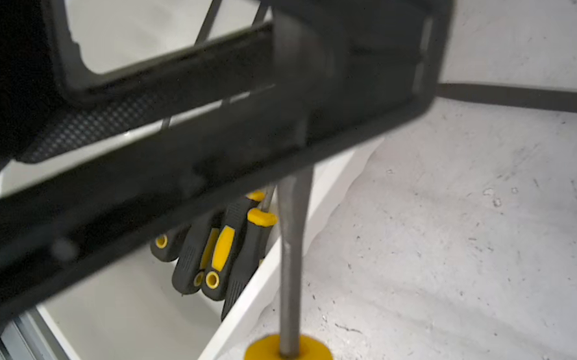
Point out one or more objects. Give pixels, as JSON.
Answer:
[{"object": "file", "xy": [289, 247]}]

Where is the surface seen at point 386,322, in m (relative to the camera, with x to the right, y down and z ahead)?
(0.047, 0.065, 0.208)

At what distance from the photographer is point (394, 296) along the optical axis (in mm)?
207

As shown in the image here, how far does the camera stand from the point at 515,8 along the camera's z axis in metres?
0.187

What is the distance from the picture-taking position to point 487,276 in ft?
0.616

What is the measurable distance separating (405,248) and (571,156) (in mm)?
76

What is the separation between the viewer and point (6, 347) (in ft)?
1.191

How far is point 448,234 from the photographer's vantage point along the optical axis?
19.6 cm

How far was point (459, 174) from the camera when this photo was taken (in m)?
0.195

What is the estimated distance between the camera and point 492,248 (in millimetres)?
187

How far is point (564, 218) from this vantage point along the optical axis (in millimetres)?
175

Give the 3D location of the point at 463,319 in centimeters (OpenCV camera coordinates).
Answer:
(7.8, 5.8, 19.1)
